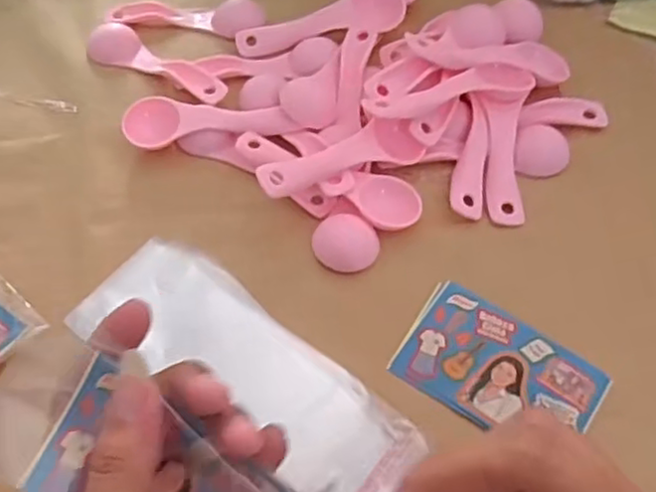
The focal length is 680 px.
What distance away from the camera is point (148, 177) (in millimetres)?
400

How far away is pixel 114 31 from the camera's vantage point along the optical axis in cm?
45.2

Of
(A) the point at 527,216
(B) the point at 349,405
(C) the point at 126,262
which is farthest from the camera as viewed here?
(A) the point at 527,216

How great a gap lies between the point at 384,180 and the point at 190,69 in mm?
147

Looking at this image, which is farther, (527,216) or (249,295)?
(527,216)

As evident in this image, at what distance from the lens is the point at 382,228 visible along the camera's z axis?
0.380 meters

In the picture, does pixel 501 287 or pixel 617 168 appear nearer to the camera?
pixel 501 287

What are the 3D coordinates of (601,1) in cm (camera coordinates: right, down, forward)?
(18.7, -17.1, 50.5)

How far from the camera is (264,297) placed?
0.365 m

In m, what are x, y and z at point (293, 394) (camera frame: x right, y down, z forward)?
(-0.018, 0.072, 0.334)

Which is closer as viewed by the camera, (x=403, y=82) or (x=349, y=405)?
(x=349, y=405)

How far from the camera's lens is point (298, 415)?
328mm

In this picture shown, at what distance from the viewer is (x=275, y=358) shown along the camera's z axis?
1.128 feet

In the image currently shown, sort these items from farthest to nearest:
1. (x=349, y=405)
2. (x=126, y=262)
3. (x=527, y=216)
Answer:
(x=527, y=216)
(x=126, y=262)
(x=349, y=405)

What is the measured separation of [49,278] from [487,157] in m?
0.262

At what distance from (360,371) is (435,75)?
0.618ft

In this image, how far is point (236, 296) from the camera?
1.191 ft

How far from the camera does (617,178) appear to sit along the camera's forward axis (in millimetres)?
425

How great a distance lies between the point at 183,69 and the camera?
429 mm

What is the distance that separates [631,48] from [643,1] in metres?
0.042

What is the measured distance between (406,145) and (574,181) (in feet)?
0.331

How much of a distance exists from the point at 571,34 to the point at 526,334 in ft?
0.778

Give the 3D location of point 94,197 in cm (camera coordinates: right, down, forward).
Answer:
(-14.0, -2.9, 39.1)
